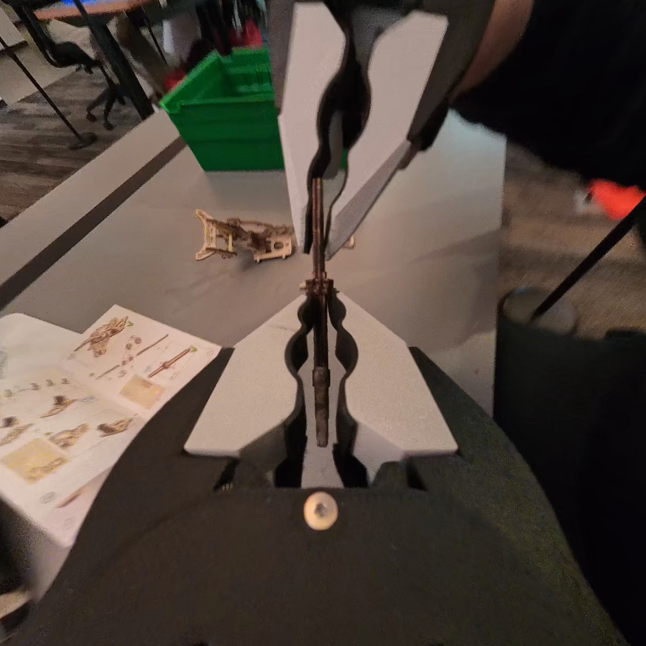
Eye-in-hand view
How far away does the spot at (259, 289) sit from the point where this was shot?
0.318 m

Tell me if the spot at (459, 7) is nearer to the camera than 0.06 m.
No

